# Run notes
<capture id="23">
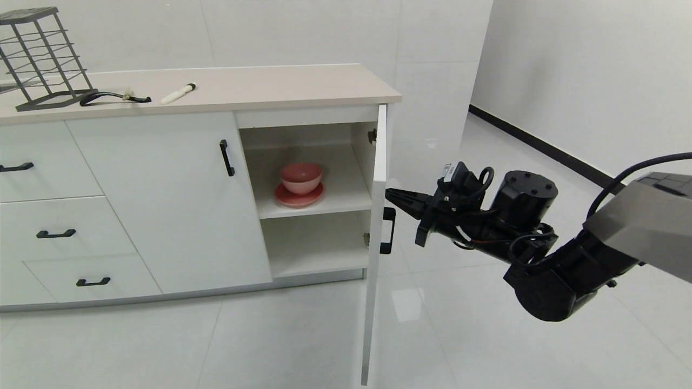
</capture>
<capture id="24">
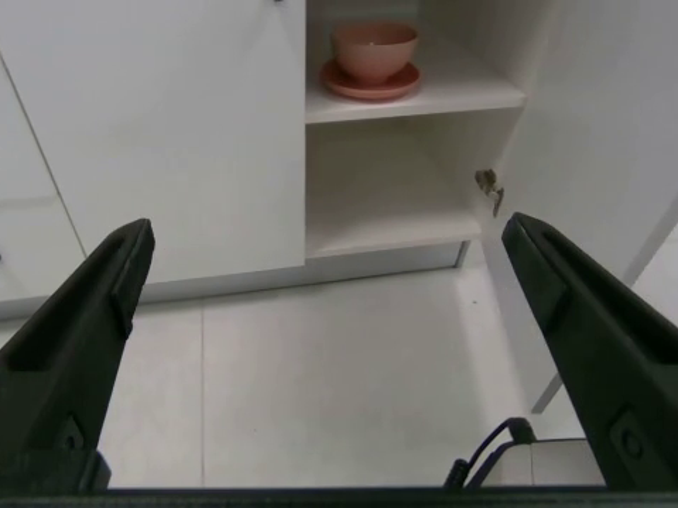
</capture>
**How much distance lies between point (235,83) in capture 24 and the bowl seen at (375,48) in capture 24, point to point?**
23.2 cm

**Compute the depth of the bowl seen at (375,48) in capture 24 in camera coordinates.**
72.4 cm

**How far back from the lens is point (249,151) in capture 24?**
70.3 cm

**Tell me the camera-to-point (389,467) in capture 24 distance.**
70.8 cm

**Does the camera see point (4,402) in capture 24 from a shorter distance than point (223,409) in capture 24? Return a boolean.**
true

